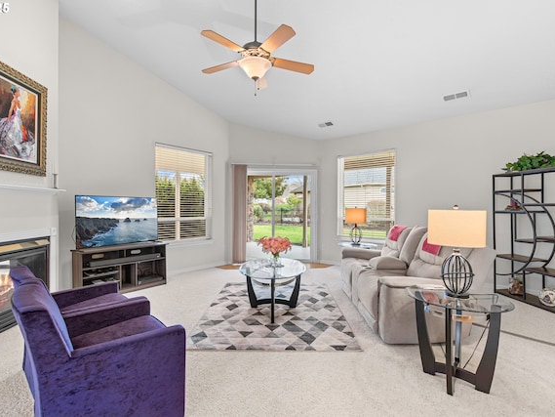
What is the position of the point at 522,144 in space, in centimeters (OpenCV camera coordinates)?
(332, -87, 414)

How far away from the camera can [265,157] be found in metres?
6.37

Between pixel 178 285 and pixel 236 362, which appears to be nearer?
pixel 236 362

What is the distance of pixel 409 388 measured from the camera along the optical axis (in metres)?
2.03

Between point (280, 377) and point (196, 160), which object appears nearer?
point (280, 377)

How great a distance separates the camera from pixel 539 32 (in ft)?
8.99

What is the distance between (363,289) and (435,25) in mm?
2586

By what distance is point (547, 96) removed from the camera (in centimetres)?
383

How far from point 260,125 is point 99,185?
3.13 metres

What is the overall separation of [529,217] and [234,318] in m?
3.66

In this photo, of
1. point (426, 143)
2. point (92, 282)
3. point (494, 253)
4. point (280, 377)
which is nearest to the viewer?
point (280, 377)

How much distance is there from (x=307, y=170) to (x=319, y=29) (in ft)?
11.5

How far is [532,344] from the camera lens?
2673 millimetres

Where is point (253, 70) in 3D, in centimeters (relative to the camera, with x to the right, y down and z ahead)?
(-21, -121, 270)

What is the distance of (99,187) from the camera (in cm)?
431

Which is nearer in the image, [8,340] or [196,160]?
[8,340]

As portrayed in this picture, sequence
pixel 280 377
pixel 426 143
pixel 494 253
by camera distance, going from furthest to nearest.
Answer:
1. pixel 426 143
2. pixel 494 253
3. pixel 280 377

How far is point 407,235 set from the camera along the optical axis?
13.0 ft

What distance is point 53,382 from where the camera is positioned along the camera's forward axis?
4.41ft

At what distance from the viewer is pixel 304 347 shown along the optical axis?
2604 millimetres

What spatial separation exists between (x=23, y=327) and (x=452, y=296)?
2427 millimetres

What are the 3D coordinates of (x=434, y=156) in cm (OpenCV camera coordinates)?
(253, -83, 492)

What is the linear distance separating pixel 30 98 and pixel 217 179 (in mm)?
3240
